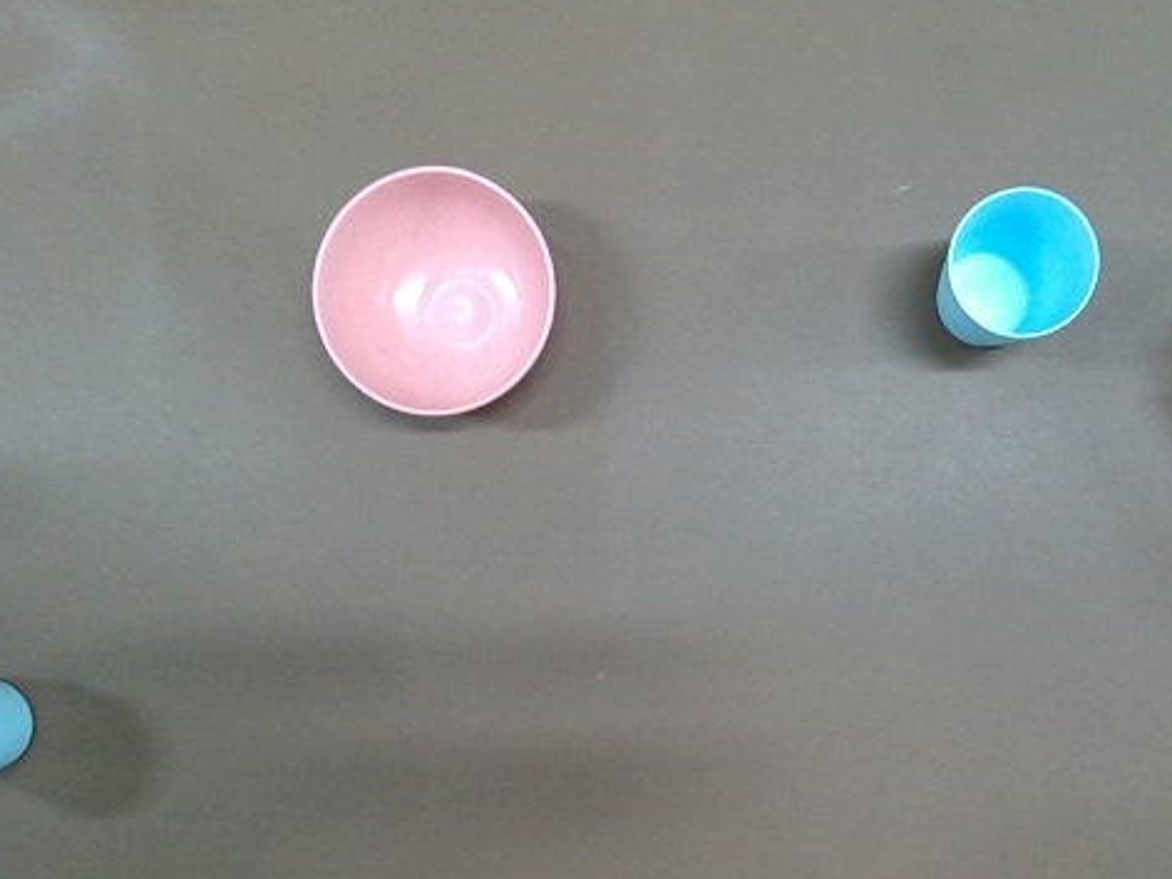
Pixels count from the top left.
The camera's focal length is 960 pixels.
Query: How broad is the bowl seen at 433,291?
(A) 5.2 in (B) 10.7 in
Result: (A)
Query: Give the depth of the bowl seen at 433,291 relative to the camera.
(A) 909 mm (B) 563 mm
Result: (B)
